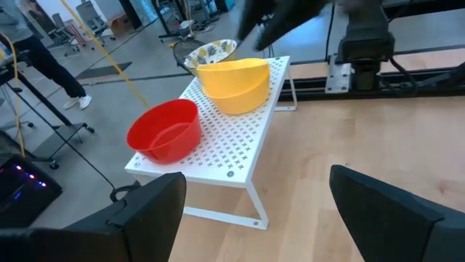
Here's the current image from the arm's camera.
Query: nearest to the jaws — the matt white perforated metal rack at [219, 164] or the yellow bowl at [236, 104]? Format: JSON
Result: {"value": "matt white perforated metal rack"}
